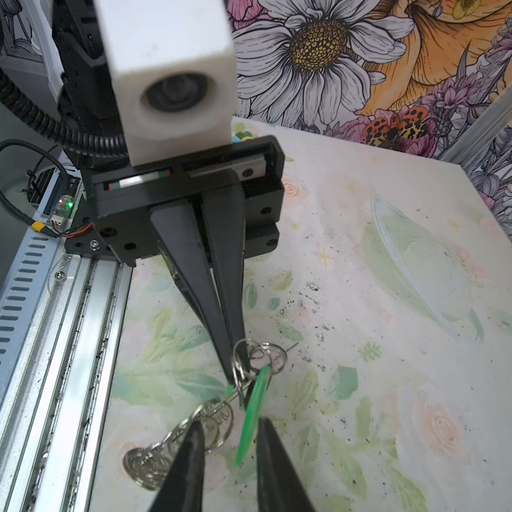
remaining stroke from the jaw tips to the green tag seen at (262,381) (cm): 2.2
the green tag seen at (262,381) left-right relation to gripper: right
